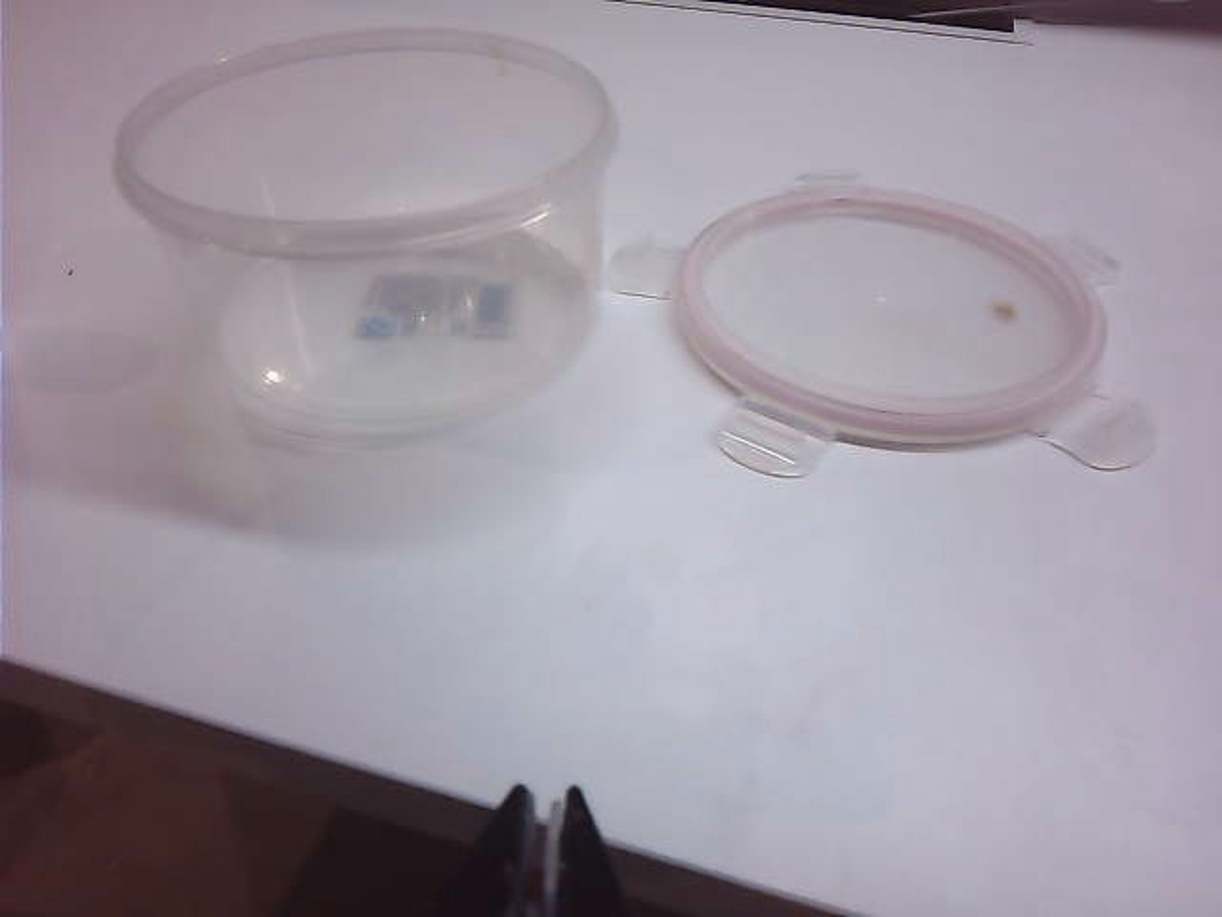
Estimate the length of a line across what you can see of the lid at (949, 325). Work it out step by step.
Actual size: about 14.6 cm
Opposite edges: (678, 290), (1102, 345)
Size in pixels = sqrt((1102 - 678)^2 + (345 - 290)^2) = 428 px
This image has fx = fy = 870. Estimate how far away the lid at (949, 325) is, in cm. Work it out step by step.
Distance = focal length * actual size / size in pixels = 870 * 14.6 / 428 = 29.7 cm
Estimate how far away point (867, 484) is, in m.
0.256
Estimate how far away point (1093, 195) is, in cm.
38.5
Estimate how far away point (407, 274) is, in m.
0.291
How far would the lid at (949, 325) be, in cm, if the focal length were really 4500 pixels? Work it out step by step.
Distance = focal length * actual size / size in pixels = 4500 * 14.6 / 428 = 153.5 cm
